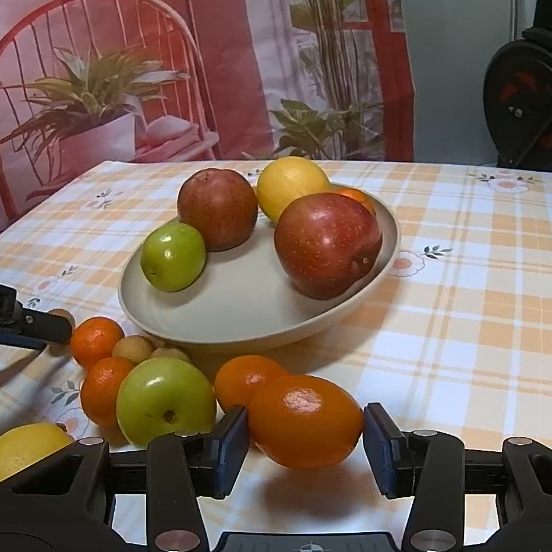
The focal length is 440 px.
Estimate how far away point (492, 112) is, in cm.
123.9
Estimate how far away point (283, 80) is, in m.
0.78
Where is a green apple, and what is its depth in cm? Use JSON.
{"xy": [166, 395], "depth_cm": 17.9}
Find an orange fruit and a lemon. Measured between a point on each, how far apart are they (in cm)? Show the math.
Orange fruit: at (304, 421), depth: about 12.9 cm
Lemon: at (285, 179), depth: about 31.0 cm
Offset across the image: about 13.1 cm
Depth offset = 31.0 - 12.9 = 18.1 cm
Straight-line distance = sqrt(offset across the image^2 + depth offset^2) = sqrt(13.1^2 + 18.1^2) = 22.3 cm
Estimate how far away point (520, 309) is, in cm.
23.7
